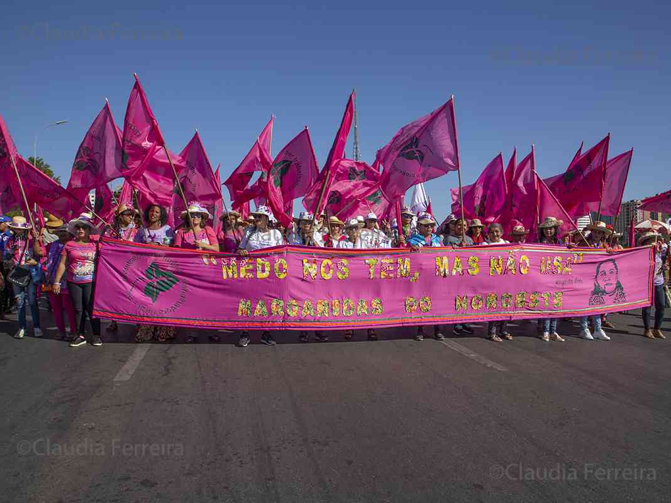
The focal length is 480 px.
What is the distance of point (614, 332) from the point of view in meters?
8.23

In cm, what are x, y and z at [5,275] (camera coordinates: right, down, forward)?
(-633, 46, 915)

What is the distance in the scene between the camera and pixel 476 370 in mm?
5595

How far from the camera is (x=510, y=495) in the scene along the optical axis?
113 inches

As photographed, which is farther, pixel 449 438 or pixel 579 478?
pixel 449 438

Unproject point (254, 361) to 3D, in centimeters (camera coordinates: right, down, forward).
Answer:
(-100, 136, 587)

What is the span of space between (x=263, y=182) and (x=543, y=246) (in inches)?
219

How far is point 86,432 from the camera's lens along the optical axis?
3.70m

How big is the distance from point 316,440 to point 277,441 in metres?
0.29

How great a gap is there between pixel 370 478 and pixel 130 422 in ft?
6.86

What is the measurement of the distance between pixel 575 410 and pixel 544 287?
143 inches

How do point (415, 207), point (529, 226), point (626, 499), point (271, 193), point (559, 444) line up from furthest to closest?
1. point (415, 207)
2. point (529, 226)
3. point (271, 193)
4. point (559, 444)
5. point (626, 499)

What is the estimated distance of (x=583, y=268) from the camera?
7.90m

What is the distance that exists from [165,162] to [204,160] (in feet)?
2.37

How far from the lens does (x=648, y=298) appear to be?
8075 mm

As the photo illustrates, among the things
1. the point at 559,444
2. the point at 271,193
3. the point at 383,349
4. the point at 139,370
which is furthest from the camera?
the point at 271,193

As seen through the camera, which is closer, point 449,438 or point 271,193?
point 449,438

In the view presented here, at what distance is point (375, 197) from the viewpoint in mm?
12099

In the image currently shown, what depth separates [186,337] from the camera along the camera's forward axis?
23.6 feet

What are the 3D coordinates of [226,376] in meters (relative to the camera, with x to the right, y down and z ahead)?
(-1.19, 1.37, 5.20)

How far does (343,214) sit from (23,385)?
7868 millimetres

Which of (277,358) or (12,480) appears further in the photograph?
(277,358)

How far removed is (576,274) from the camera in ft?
25.8
